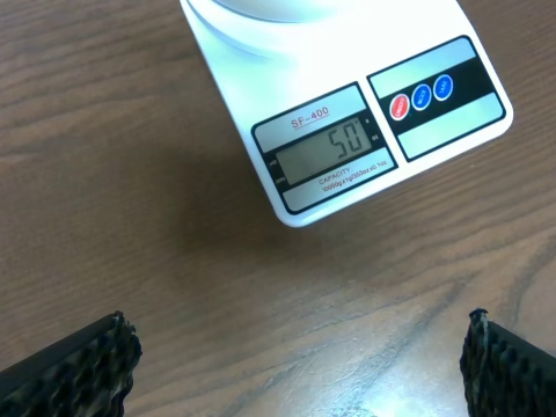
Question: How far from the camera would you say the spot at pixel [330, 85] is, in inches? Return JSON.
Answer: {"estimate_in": 8.4}

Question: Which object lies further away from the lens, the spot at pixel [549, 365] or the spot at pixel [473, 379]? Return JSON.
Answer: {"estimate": "spot at pixel [473, 379]"}

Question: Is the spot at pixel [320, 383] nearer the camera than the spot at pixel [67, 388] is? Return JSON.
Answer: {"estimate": false}

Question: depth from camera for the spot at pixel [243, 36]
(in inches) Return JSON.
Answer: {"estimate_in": 8.2}

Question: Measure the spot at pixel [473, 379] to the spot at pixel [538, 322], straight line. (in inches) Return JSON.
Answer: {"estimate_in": 5.6}

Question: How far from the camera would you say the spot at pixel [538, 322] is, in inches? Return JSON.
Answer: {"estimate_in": 7.9}

